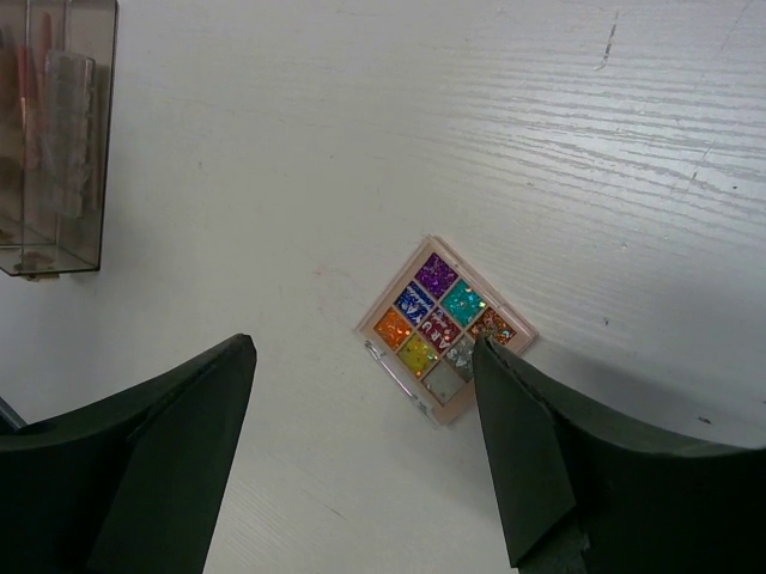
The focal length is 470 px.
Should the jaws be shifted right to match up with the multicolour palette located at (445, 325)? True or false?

true

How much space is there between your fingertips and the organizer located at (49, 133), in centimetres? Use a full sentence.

Measured from the fingertips, the organizer located at (49, 133) is 43.6 centimetres away.

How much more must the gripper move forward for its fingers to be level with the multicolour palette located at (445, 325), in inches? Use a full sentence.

The fingertips would come level with the multicolour palette located at (445, 325) after a forward move of 2.1 inches.

